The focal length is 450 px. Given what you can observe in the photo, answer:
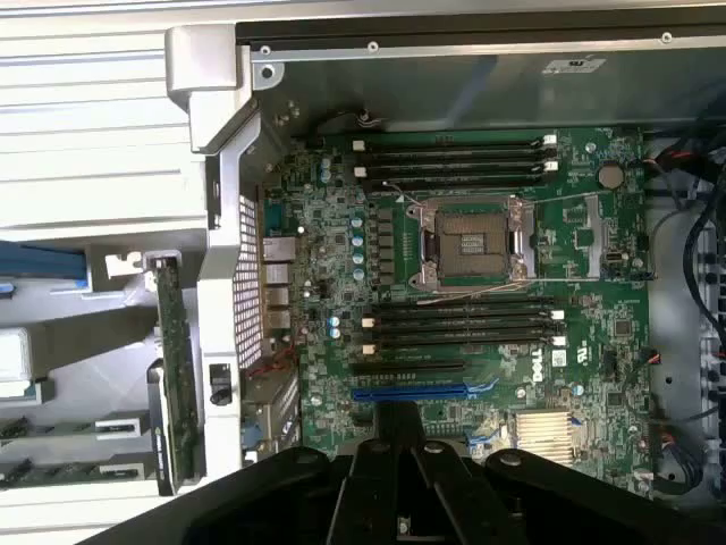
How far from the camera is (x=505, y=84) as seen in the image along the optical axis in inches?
10.73

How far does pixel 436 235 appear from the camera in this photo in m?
0.354

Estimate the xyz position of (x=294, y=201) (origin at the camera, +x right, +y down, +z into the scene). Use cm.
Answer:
(-5.4, -6.1, 35.6)

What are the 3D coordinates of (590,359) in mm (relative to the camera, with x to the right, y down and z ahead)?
(183, 66, 356)

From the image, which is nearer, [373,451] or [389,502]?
[389,502]

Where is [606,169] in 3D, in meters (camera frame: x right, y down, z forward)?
(0.194, -0.086, 0.351)

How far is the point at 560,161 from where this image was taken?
35.3 cm

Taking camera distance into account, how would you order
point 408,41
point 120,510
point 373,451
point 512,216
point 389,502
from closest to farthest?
point 389,502
point 373,451
point 408,41
point 512,216
point 120,510

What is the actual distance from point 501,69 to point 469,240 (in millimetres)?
137

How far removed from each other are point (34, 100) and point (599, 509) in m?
0.482

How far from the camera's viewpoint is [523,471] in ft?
0.317

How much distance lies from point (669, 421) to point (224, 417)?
349mm

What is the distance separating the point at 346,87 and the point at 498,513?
0.248 meters

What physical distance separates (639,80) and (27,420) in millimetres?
521

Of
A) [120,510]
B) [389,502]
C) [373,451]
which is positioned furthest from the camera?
[120,510]

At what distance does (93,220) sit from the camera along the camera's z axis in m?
0.379

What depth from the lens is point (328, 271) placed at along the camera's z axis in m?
0.357

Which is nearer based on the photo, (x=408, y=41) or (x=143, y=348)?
(x=408, y=41)

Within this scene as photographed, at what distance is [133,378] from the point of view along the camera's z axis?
1.221ft

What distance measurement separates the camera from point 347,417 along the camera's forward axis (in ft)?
1.180

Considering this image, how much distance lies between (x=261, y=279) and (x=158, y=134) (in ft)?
0.551

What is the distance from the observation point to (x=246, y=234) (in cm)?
29.1

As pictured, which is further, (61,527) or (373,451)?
(61,527)
